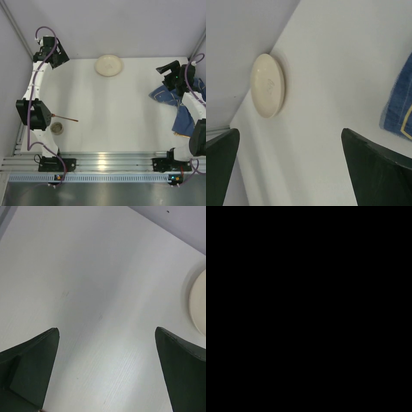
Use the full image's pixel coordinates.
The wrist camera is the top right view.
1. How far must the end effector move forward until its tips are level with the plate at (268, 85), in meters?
0.337
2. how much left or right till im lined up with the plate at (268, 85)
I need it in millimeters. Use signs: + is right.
-79
